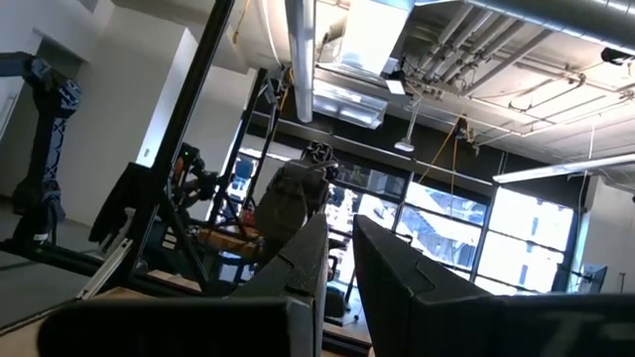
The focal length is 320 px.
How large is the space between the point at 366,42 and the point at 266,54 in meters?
1.48

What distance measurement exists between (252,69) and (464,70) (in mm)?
2622

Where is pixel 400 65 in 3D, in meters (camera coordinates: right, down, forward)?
(0.883, -1.194, 3.421)

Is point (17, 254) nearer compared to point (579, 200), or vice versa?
point (17, 254)

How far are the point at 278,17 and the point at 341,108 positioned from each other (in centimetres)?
158.2

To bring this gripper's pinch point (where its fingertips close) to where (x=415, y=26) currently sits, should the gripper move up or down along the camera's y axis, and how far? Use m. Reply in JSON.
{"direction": "up", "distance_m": 1.407}

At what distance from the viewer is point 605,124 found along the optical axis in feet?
10.49

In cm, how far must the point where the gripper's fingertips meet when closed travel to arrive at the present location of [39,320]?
64.5

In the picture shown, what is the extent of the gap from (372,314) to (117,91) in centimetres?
434.1

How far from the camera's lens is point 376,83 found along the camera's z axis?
3851 millimetres

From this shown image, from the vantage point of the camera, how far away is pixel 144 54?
145.70 inches

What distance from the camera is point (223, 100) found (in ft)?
13.73

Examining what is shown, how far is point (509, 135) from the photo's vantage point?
4000 millimetres

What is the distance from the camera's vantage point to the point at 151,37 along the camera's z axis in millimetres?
3733

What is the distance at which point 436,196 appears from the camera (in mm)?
4394

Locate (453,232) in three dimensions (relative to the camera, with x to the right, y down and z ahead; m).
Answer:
(1.829, 0.724, 4.308)

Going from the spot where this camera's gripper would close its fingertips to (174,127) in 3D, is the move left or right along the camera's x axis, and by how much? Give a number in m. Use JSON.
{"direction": "left", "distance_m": 0.349}

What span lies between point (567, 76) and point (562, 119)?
74.8cm

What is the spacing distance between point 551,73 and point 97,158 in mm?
4591

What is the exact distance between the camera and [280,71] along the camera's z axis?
13.568 ft

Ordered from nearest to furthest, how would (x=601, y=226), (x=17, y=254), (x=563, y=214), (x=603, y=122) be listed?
1. (x=17, y=254)
2. (x=603, y=122)
3. (x=601, y=226)
4. (x=563, y=214)

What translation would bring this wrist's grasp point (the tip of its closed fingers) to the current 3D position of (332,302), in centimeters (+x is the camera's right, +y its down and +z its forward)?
(1.0, 14.6, 31.8)

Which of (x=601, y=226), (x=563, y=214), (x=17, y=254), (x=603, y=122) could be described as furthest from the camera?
(x=563, y=214)

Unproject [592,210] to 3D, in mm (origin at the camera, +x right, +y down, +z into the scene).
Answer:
(3151, 370, 3654)

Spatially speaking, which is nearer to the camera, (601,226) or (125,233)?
(125,233)

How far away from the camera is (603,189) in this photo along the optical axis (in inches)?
145.03
